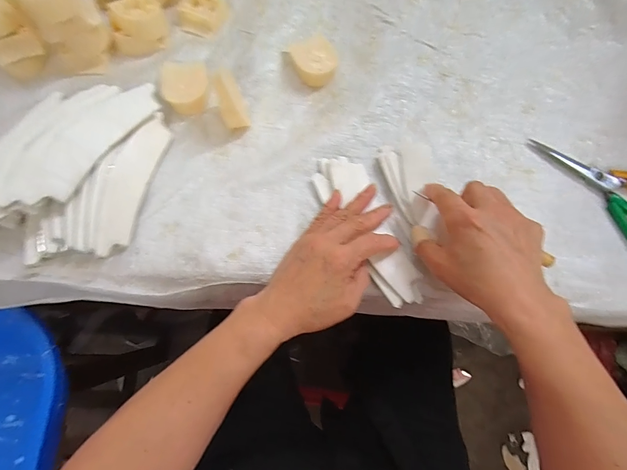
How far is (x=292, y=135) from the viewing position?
14.32 inches

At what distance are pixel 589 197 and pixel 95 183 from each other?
494mm

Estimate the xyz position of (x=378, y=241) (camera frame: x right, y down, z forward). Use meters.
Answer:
(0.054, 0.006, 0.278)

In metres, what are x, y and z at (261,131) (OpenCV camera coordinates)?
(-0.058, -0.115, 0.364)

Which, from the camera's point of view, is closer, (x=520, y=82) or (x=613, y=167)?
(x=613, y=167)

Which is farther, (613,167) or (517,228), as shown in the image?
(613,167)

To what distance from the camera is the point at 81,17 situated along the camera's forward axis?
0.337m

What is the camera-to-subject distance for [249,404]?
46.5 cm

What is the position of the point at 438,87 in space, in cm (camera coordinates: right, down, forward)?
(14.7, -17.4, 38.9)

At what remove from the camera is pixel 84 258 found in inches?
12.05

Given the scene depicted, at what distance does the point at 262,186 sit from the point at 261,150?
1.66 inches

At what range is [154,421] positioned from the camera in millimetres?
218

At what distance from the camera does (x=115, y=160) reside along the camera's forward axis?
12.32 inches

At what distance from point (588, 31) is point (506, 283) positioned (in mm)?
414

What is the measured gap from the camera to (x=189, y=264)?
317 mm

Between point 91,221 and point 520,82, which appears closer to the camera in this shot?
point 91,221

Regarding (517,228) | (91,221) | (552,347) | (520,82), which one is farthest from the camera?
(520,82)

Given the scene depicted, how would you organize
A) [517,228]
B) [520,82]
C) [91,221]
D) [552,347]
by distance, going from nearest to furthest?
[552,347] → [517,228] → [91,221] → [520,82]

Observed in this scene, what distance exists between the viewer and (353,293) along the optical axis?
0.900 feet

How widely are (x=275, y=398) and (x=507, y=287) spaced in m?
0.368

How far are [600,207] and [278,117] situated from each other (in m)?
0.357

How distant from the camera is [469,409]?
38.16 inches

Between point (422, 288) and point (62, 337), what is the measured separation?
102.3 cm
